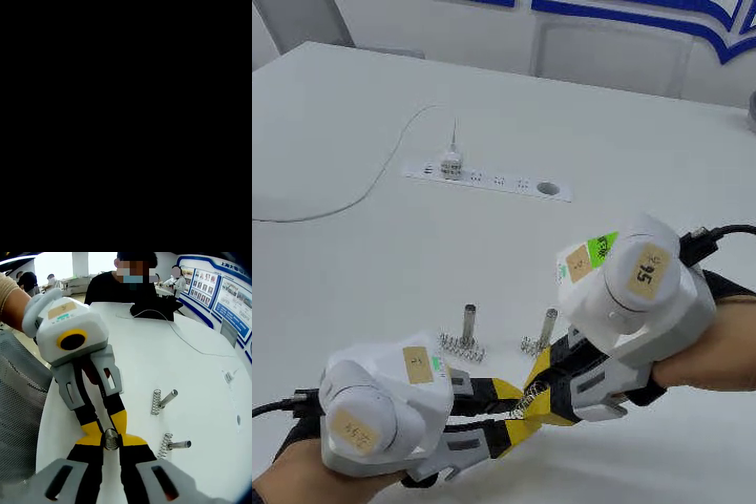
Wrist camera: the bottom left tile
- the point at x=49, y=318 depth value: 6 cm
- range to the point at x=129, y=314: 45 cm
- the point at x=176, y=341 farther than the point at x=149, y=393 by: 14 cm
